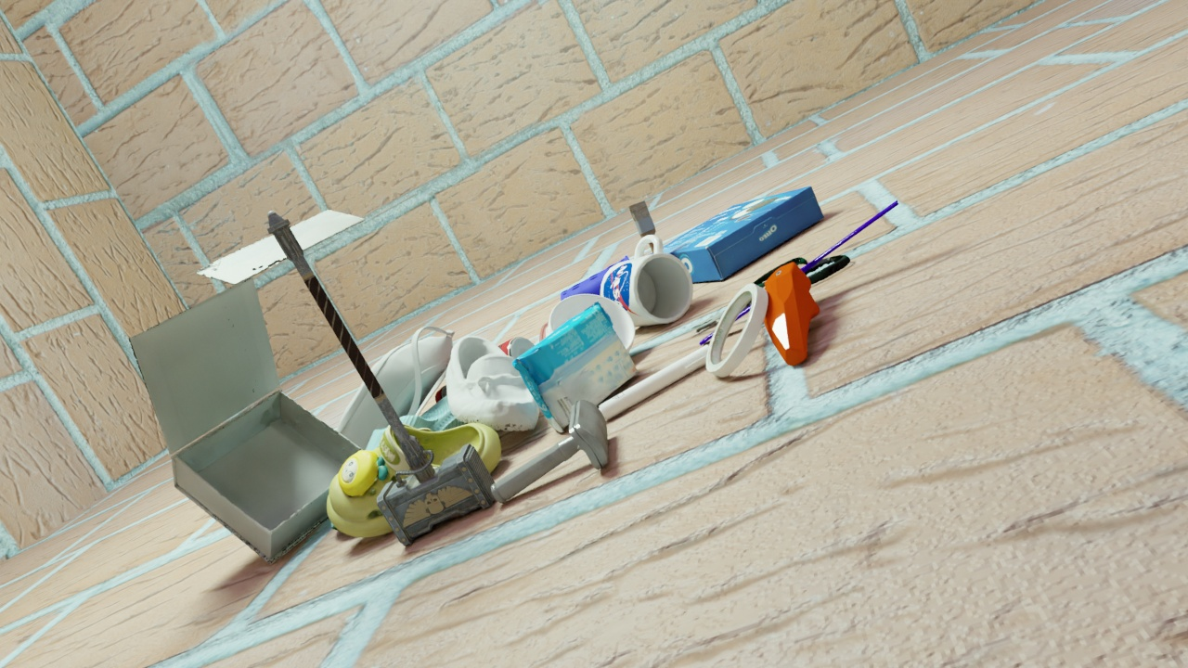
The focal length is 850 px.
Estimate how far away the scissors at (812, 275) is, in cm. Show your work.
Opposite edges: (698, 326), (849, 261)
Actual span across the view ≈ 18.8 cm
Span in pixels = √((849 − 698)² + (326 − 261)²) = 164 px
Distance = focal length × actual span / span in pixels = 850 × 18.8 / 164 = 97.4 cm
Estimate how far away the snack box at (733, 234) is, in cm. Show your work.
Opposite edges: (685, 265), (814, 194)
Actual span across the view ≈ 22.7 cm
Span in pixels = √((814 − 685)² + (265 − 194)²) = 147 px
Distance = focal length × actual span / span in pixels = 850 × 22.7 / 147 = 131.3 cm
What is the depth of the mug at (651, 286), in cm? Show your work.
Opposite edges: (619, 261), (676, 320)
Actual span across the view ≈ 10.9 cm
Span in pixels = √((676 − 619)² + (320 − 261)²) = 82 px
Distance = focal length × actual span / span in pixels = 850 × 10.9 / 82 = 113.0 cm
